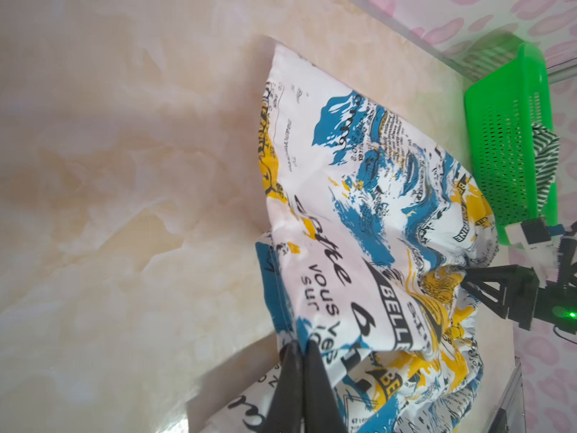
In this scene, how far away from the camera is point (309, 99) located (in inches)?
8.32

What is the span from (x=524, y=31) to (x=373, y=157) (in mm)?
451

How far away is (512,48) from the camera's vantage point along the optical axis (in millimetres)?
459

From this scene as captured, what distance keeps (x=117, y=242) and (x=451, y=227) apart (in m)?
0.401

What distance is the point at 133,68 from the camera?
0.152 m

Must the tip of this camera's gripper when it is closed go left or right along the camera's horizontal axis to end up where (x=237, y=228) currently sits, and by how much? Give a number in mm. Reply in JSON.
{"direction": "left", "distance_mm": 43}

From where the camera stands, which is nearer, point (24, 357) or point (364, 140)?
point (24, 357)

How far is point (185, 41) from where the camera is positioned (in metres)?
0.169

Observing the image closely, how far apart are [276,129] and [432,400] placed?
37.1 centimetres

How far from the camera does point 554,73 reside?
0.553m

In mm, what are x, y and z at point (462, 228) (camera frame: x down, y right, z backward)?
(18, 274, -363)

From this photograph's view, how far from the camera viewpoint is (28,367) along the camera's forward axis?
4.90 inches

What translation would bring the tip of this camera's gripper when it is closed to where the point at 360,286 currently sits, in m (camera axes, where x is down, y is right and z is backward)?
(-0.018, 0.031, -0.024)

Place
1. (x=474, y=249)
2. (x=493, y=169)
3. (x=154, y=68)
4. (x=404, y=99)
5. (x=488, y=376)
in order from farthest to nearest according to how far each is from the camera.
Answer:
(x=488, y=376), (x=493, y=169), (x=474, y=249), (x=404, y=99), (x=154, y=68)

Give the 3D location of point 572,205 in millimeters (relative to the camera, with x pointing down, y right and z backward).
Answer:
(-26, 726, -571)

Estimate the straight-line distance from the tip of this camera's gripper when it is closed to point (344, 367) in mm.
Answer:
20

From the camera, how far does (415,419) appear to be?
29.9 cm

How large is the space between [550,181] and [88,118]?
2.285 feet

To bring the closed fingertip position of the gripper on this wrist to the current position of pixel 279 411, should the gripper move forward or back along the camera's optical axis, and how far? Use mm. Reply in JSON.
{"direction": "back", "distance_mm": 32}

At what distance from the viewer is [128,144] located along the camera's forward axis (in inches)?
5.87

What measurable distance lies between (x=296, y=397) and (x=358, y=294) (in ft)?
0.189

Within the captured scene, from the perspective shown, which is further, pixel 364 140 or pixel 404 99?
pixel 404 99

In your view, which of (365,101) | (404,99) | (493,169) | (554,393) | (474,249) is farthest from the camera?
(554,393)

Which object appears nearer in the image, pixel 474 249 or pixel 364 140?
pixel 364 140

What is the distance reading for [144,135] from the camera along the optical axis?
0.154 metres

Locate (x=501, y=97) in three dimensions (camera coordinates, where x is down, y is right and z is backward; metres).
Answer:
(-0.196, 0.379, -0.404)

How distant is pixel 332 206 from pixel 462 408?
362mm
